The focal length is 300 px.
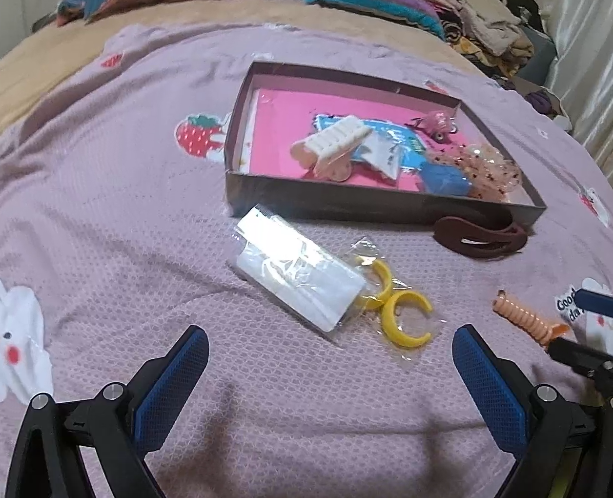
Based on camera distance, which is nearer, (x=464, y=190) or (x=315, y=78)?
(x=464, y=190)

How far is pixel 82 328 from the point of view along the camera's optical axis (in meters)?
0.142

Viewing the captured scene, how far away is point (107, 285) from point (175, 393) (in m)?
0.115

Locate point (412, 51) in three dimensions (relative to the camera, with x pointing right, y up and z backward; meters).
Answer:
(0.273, 0.527, -0.640)

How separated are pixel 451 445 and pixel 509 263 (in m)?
0.172

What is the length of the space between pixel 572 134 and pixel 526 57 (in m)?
0.578

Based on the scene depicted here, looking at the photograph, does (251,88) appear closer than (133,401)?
No

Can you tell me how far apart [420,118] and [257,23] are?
1.483ft

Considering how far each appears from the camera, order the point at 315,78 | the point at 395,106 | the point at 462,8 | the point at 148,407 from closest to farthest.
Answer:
the point at 148,407 → the point at 315,78 → the point at 395,106 → the point at 462,8

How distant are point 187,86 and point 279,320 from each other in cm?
30.0

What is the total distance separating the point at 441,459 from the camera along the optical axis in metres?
0.130

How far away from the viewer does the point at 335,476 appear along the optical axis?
0.121 m

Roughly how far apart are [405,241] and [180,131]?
228mm

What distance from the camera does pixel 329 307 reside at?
6.58 inches

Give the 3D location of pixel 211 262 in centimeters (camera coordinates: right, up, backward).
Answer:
(-6.0, -0.9, -18.3)

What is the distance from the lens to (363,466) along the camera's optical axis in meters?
0.125

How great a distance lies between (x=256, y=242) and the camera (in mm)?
180

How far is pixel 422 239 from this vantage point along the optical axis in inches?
8.75

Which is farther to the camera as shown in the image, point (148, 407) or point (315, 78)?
point (315, 78)

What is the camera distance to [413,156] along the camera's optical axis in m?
0.292

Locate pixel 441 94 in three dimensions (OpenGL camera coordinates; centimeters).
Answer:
(19.0, 22.1, -35.8)

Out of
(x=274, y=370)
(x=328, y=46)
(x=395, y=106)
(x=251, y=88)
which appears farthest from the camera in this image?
(x=328, y=46)

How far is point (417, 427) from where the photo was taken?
0.461 feet
